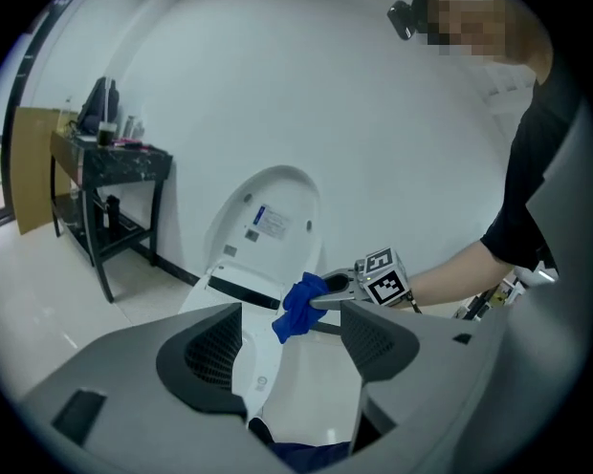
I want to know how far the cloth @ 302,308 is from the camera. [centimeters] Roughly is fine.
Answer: Its depth is about 29 cm.
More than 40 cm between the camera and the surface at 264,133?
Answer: Yes
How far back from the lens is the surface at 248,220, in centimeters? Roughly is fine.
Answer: Around 54 cm.
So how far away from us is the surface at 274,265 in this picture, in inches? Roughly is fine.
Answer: Its depth is about 23 in.
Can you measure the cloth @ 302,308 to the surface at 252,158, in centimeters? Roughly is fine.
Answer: The distance is about 65 cm.
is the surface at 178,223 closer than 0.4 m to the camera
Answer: No
